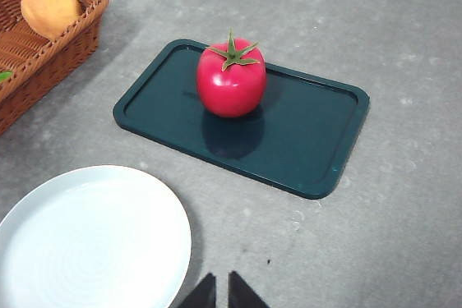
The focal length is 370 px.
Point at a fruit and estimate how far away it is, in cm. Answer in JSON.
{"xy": [50, 15], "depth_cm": 44.7}
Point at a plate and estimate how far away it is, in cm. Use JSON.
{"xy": [50, 263], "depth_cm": 34.1}
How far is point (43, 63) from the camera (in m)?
0.411
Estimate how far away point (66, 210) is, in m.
0.368
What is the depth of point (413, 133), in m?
0.408
